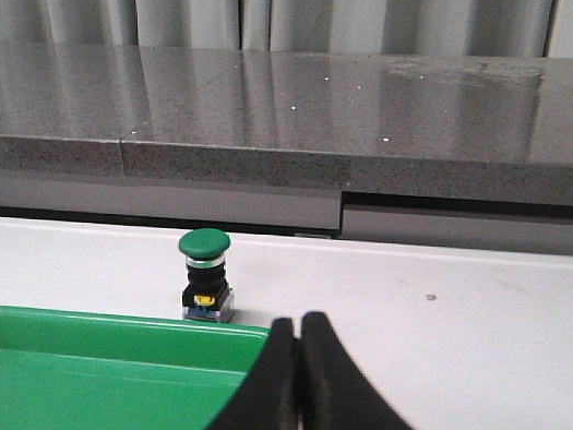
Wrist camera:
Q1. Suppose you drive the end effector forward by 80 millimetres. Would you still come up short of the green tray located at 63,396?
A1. yes

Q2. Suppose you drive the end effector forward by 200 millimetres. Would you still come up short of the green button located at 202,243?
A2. yes

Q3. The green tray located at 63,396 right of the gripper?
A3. no

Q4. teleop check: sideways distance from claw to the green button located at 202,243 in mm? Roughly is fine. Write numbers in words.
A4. left by seventy-two millimetres

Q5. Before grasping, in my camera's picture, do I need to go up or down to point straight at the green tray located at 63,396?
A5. down

